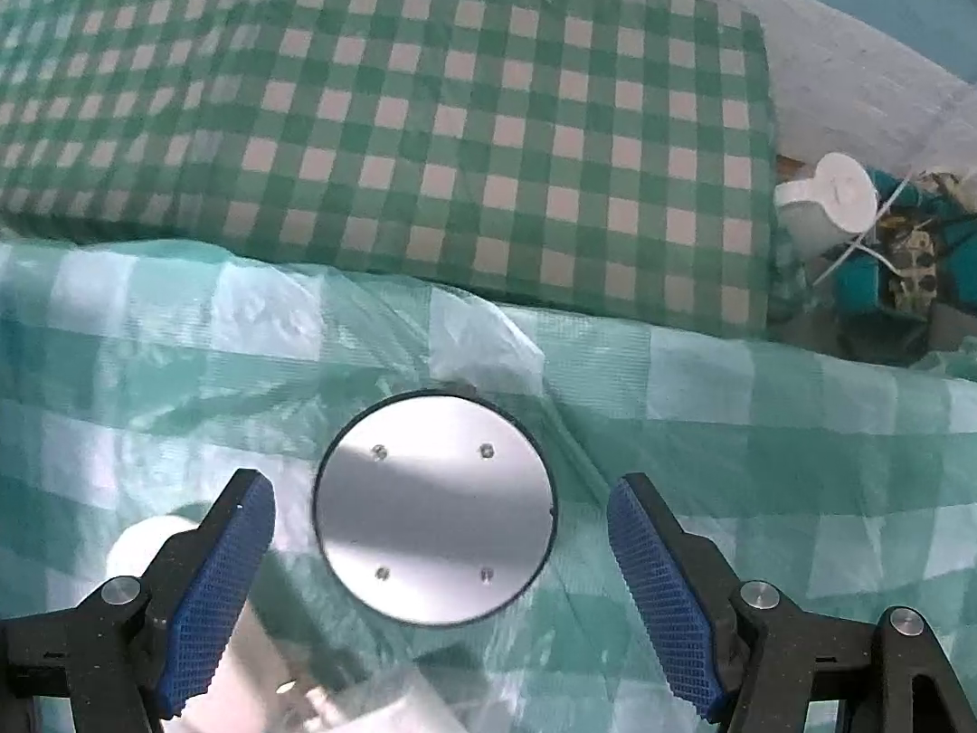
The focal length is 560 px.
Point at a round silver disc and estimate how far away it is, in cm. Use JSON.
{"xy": [435, 497], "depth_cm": 12.9}
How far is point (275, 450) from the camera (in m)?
0.159
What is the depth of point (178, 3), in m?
0.556
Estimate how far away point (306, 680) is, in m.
0.150
